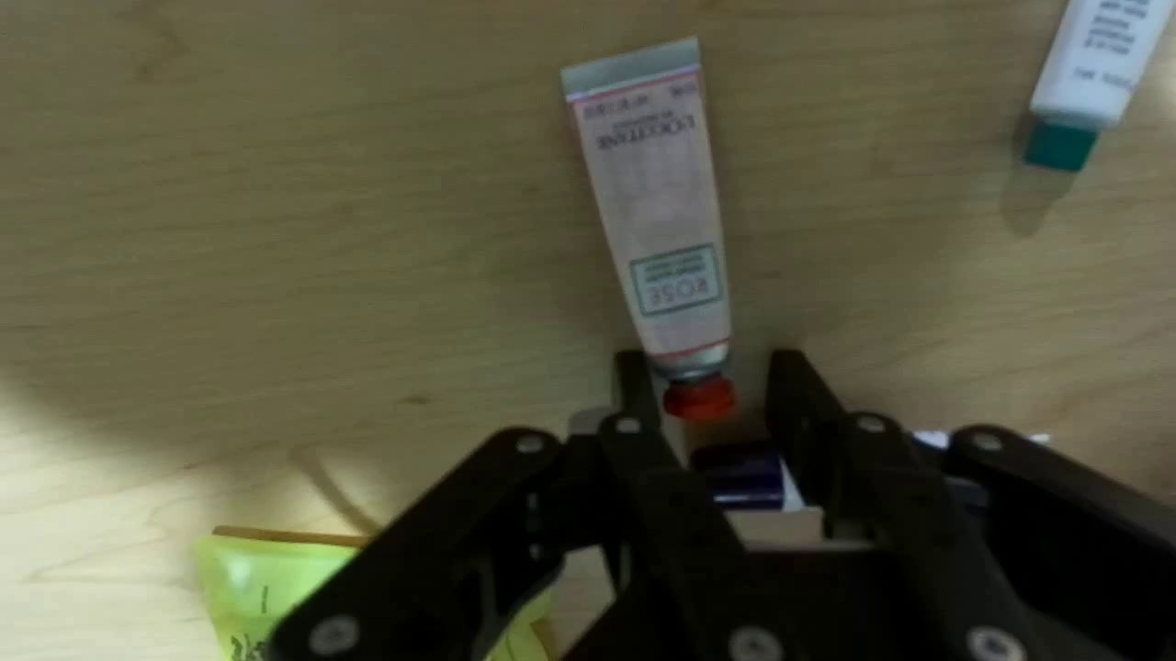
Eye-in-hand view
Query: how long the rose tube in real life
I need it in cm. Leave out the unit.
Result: 8.7
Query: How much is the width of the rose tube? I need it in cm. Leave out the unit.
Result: 2.5
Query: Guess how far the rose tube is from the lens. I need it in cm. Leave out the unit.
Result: 15.0
